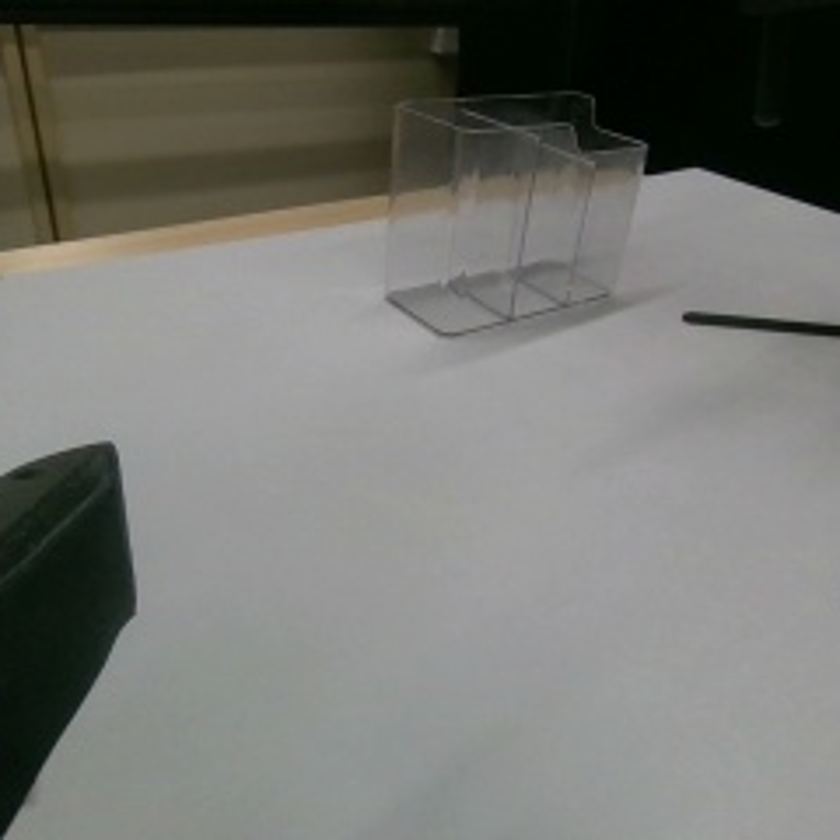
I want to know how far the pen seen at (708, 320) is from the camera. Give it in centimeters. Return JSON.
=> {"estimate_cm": 41.3}
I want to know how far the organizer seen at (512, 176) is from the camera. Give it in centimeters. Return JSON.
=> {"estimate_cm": 34.7}
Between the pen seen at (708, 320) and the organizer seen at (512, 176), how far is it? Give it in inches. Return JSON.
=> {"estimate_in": 5.7}
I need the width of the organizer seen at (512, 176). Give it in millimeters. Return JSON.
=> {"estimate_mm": 131}
